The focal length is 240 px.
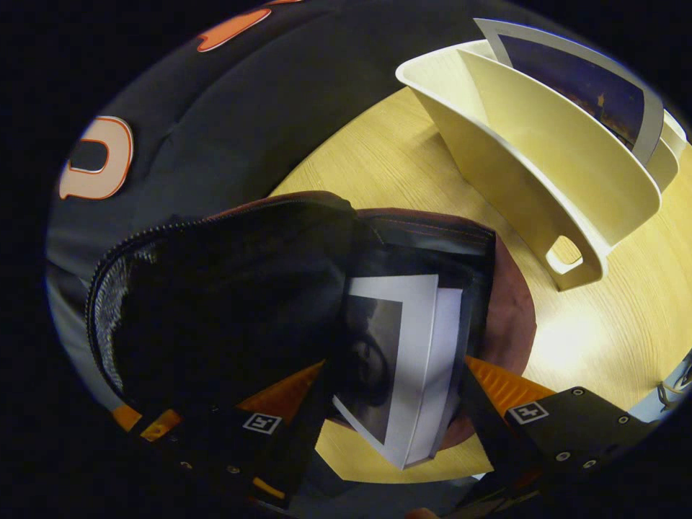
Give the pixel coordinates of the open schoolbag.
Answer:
[223,303]

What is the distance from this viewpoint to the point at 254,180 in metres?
0.444

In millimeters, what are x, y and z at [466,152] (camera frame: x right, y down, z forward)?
(105, -113, 169)

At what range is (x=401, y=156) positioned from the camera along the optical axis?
1.074 ft

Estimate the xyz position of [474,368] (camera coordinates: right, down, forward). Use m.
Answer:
(0.069, 0.069, 0.100)

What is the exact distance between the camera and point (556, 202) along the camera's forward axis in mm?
81

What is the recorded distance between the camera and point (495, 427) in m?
0.053

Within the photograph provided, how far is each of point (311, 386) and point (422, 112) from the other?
0.468 m

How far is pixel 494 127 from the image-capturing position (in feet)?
0.656

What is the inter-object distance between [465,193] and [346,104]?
32.8 cm

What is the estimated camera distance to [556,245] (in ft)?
0.557

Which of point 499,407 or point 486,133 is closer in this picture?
point 499,407

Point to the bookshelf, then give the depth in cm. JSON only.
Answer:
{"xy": [554, 166], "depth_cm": 16.7}

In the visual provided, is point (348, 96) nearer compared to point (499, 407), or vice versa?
point (499, 407)

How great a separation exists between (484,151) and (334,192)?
0.295 metres

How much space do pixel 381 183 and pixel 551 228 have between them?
0.265 metres

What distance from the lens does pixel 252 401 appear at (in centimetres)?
8.4

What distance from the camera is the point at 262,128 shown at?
34.0 centimetres

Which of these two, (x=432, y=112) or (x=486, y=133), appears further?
(x=432, y=112)
